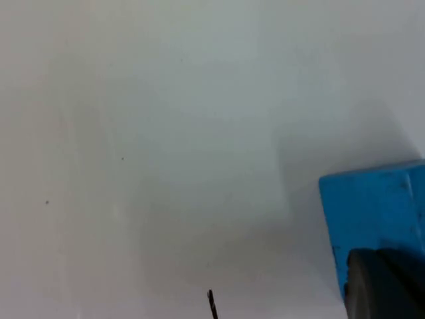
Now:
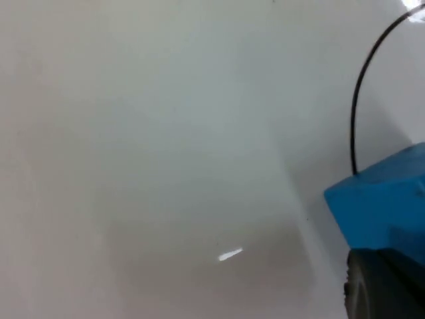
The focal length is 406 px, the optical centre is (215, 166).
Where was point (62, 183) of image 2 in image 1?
[215, 114]
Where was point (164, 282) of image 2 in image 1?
[291, 212]
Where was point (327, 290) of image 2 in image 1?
out of view
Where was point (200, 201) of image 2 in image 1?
[327, 148]
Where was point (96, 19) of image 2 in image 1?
out of view
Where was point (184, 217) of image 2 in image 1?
[313, 160]
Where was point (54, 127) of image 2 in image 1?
[213, 65]
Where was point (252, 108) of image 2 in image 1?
[380, 72]
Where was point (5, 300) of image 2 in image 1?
[164, 205]
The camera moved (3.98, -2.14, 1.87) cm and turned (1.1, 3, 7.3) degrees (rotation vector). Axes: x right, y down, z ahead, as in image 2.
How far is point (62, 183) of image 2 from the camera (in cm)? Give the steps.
Match in image 1: (215, 114)
Lens distortion: small
Corrected for the turn = (215, 114) rotated by (-1.1, -3, -7.3) degrees = (188, 124)
Shift in x = 188 − 62 = 126 px
Pixels from centre = 188 − 215 = -27 px
Depth = (focal length × move right − pixels from centre × move ahead) ÷ shift = (406 × 3.98 − (-27) × 1.87) ÷ 126 = (1615.88 − (-50.49)) ÷ 126 = 1666.37 ÷ 126 = 13.2 cm
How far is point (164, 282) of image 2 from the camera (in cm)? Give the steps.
Match in image 1: (291, 212)
Lens distortion: small
Corrected for the turn = (291, 212) rotated by (-1.1, -3, -7.3) degrees = (275, 211)
Shift in x = 275 − 164 = 111 px
Pixels from centre = 275 − 215 = 60 px
Depth = (focal length × move right − pixels from centre × move ahead) ÷ shift = (406 × 3.98 − 60 × 1.87) ÷ 111 = (1615.88 − 112.2) ÷ 111 = 1503.68 ÷ 111 = 13.5 cm
